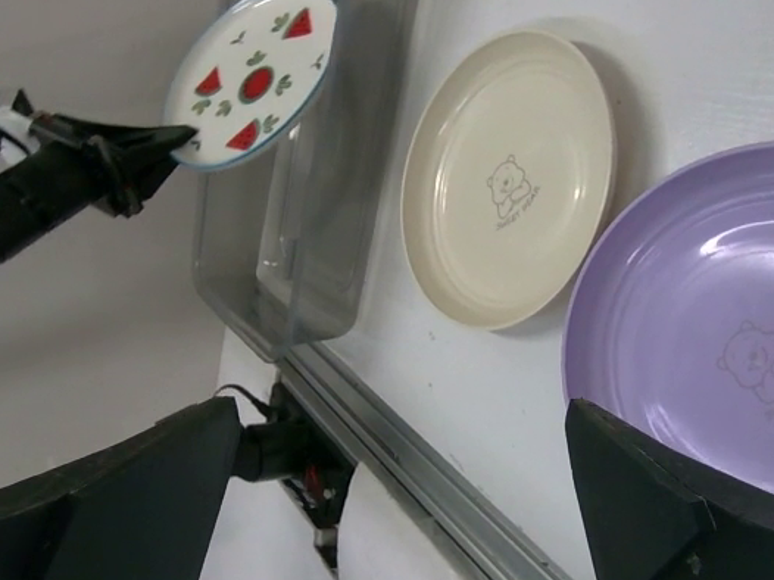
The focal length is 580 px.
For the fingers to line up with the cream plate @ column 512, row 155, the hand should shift 6.7cm to the right.
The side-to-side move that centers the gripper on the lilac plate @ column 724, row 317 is 15.6cm to the right.
